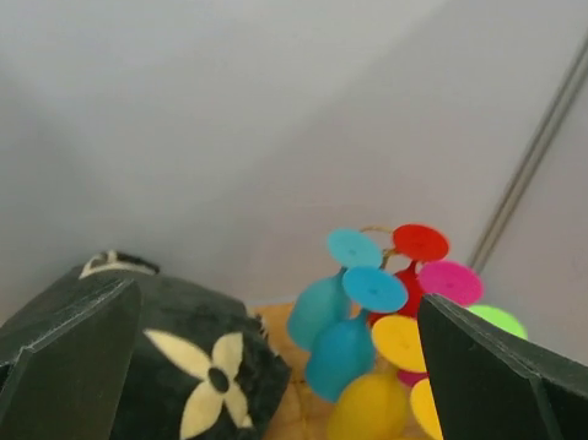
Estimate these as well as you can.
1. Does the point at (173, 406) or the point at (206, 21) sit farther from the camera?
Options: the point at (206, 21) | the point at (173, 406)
the point at (206, 21)
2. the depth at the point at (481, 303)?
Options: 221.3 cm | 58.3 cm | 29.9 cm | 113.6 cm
113.6 cm
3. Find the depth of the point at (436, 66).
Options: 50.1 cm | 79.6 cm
79.6 cm
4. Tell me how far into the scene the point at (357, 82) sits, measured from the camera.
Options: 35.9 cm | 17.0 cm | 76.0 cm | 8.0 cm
76.0 cm
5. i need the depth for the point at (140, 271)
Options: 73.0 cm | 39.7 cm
73.0 cm
